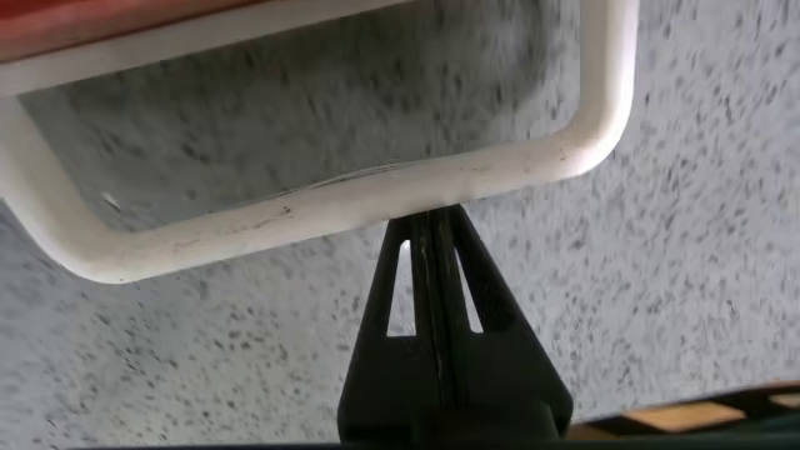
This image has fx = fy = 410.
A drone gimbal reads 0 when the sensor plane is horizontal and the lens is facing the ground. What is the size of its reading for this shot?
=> about 26°
